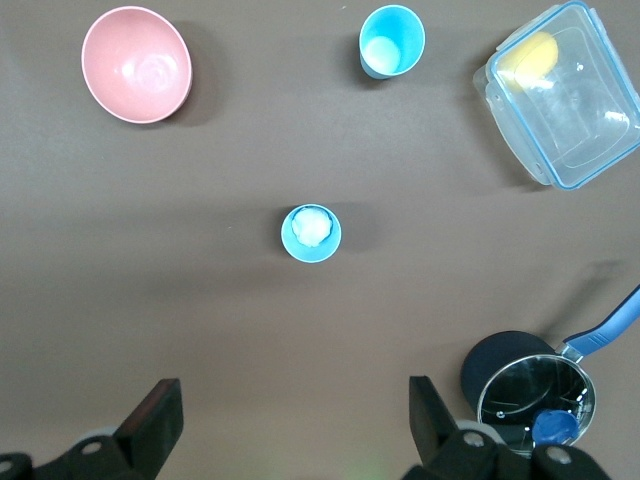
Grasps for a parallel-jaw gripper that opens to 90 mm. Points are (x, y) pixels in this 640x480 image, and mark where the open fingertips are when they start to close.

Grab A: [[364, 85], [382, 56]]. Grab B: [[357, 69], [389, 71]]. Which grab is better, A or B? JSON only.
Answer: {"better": "A", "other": "finger_hits_object"}

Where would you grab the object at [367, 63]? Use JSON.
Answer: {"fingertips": [[366, 80], [379, 61]]}

